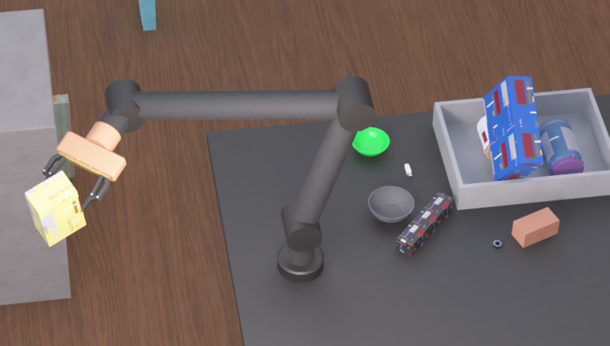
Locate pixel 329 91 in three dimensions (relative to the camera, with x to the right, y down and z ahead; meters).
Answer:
(0.052, -0.175, 4.410)

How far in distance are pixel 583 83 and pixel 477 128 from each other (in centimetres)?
162.8

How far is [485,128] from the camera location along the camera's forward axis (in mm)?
4996

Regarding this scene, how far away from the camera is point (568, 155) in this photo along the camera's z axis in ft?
16.13

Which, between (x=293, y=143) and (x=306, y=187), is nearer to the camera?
(x=306, y=187)

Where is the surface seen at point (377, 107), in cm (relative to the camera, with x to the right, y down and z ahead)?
(23.0, -21.0, 648.8)

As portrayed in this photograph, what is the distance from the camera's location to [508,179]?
16.066ft

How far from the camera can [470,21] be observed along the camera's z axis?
22.283ft

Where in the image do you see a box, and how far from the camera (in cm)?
(55, 208), 439.1 cm

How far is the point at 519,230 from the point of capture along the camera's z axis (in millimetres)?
4800

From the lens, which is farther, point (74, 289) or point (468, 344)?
point (74, 289)

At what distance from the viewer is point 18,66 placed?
556.1 cm

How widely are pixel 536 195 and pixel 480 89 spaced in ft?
5.52

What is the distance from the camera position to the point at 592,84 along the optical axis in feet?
21.61

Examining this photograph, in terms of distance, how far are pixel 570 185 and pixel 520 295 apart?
0.34 m

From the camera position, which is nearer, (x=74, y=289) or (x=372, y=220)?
(x=372, y=220)

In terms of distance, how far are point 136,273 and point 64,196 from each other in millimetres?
1603

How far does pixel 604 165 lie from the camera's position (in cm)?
500.3
